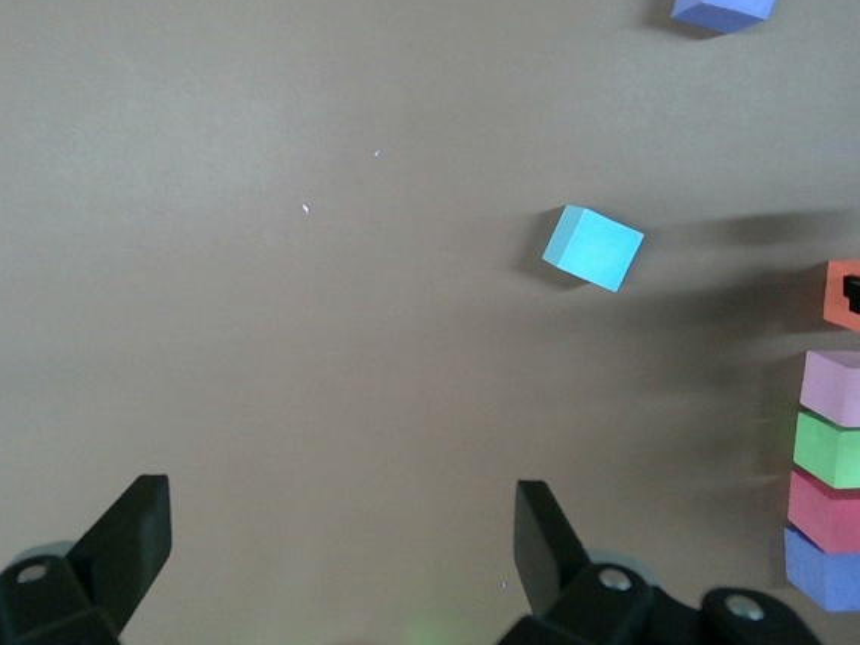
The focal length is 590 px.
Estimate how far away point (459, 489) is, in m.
0.649
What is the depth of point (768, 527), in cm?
64.9
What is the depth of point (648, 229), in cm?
58.8
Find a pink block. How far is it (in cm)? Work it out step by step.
Pixel: (833, 386)
Edges: (829, 352), (829, 421)
Size in pixels = 421 - 352 = 69 px
Real size ≈ 6.9 cm
Depth = focal length * real size / size in pixels = 590 * 6.9 / 69 = 59.0 cm
